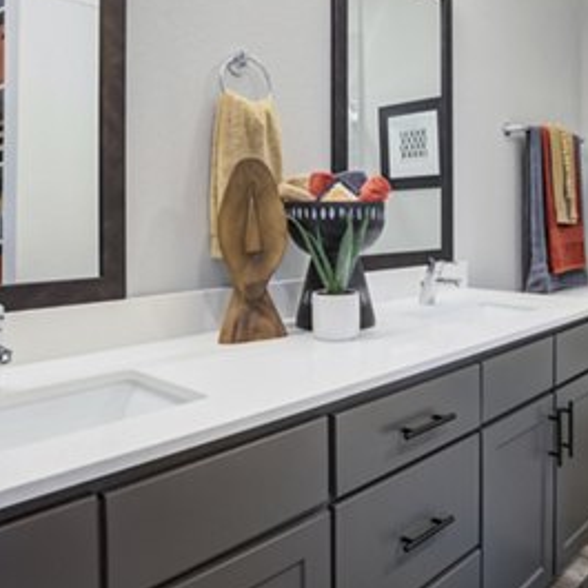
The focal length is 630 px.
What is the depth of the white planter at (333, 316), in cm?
139.5
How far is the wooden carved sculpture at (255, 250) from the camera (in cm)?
135.2
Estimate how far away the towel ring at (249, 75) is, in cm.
154.2
